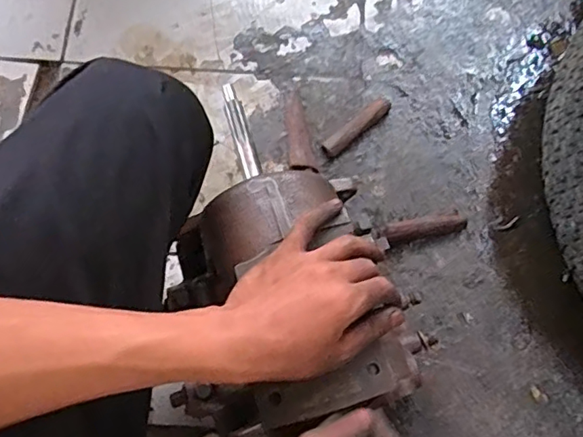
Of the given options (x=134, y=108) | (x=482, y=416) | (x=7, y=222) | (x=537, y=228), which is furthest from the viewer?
(x=537, y=228)

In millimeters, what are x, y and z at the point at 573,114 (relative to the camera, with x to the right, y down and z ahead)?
(308, -114, 588)

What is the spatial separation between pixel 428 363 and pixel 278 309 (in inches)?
12.04

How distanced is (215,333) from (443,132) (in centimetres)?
46.4

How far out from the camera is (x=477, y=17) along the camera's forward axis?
2.471ft

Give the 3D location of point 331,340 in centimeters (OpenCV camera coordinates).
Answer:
(2.7, 8.4, 37.1)

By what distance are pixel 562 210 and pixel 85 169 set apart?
505 millimetres

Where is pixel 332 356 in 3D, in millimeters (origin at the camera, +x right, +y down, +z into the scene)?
(29, 97, 380)

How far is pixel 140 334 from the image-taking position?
326mm

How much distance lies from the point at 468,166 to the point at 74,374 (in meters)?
0.538

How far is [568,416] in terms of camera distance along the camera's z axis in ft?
1.943

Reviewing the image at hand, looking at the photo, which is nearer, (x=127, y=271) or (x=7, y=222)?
(x=7, y=222)

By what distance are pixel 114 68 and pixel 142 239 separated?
0.131 m

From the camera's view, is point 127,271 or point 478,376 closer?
point 127,271

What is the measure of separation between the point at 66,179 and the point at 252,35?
457mm

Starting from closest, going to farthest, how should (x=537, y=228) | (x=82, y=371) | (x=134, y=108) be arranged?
(x=82, y=371) → (x=134, y=108) → (x=537, y=228)

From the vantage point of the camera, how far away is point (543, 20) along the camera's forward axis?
0.754 meters

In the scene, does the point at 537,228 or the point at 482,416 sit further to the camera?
the point at 537,228

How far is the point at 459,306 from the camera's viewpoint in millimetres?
627

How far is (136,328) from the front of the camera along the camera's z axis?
0.329 m

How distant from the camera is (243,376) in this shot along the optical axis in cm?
35.7

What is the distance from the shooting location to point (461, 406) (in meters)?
0.593

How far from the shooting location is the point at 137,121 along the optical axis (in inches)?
14.74
